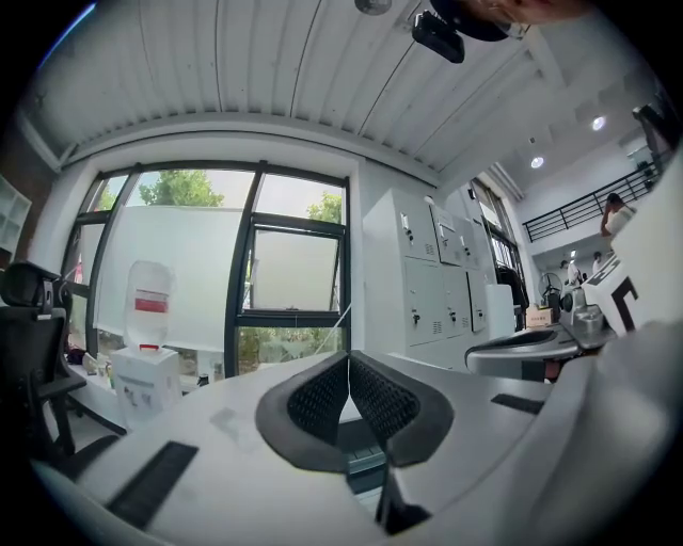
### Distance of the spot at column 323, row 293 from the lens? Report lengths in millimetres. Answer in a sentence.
The distance from the camera to the spot at column 323, row 293 is 1474 millimetres.

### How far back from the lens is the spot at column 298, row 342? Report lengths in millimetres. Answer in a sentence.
The spot at column 298, row 342 appears at a camera distance of 1258 millimetres.

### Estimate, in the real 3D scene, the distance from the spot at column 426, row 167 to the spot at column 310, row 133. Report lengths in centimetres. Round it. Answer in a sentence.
From the spot at column 426, row 167 to the spot at column 310, row 133 it is 147 centimetres.

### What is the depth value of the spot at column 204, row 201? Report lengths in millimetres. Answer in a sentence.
Seen from the camera, the spot at column 204, row 201 lies at a depth of 1128 millimetres.

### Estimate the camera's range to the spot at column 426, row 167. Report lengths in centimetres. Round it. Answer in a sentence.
The z-distance from the camera to the spot at column 426, row 167 is 174 centimetres.

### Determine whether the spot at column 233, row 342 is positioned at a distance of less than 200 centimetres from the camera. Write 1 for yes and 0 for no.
1

